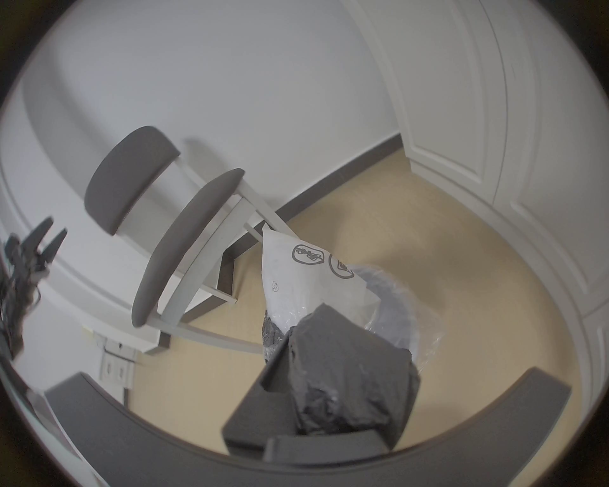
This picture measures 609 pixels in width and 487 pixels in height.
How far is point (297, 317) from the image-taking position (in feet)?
0.34

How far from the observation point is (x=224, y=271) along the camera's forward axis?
858 millimetres

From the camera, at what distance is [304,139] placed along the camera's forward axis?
25.14 inches

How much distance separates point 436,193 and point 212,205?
2.331 feet

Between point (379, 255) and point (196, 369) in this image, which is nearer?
point (379, 255)

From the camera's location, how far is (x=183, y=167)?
1.589 feet

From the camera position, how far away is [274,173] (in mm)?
717

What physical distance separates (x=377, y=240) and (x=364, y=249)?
56 mm

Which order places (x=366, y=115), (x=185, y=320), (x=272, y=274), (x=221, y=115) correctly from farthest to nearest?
(x=185, y=320) → (x=366, y=115) → (x=221, y=115) → (x=272, y=274)

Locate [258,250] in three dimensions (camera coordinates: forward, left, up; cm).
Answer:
(90.7, 26.0, -3.3)

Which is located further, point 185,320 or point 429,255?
point 185,320

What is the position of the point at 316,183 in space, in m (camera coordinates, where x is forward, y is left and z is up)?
(0.795, -0.060, 0.305)

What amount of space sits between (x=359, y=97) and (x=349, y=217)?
21.47 inches

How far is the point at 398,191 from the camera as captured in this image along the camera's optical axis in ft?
1.99

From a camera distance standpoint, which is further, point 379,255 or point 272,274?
point 379,255

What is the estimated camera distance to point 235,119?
522 mm

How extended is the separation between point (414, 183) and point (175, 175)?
41.01 inches

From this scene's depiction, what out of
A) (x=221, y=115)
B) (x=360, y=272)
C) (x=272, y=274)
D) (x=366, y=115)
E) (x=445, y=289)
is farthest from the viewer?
(x=366, y=115)

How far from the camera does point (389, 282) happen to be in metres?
0.22

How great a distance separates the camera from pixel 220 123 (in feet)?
1.69

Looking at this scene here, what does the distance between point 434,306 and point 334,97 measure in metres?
0.82

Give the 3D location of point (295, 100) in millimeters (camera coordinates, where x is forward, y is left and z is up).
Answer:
(520, 36, 574)

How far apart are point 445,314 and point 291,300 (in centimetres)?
43.6
